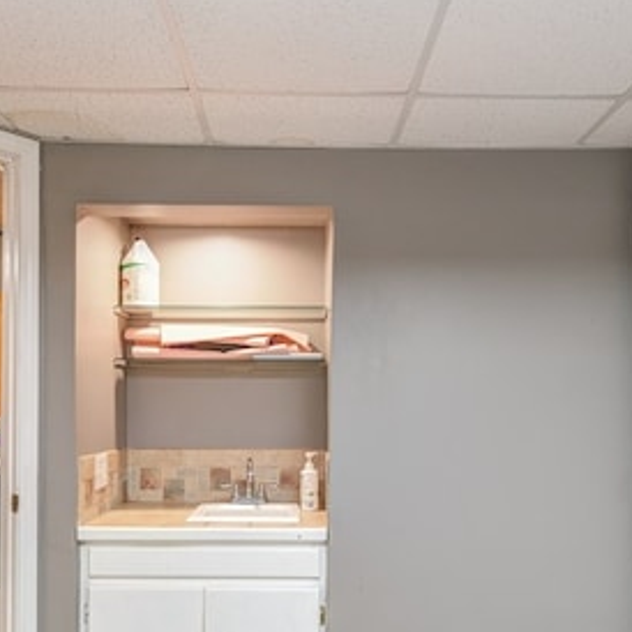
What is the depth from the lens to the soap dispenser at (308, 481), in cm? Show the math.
Opposite edges: (309, 451), (309, 511)
Real size across the line of sight ≈ 24.3 cm
Apparent size = 511 - 451 = 60 px
Focal length ≈ 690 px
Depth = focal length × real size / apparent size = 690 × 24.3 / 60 = 279.4 cm
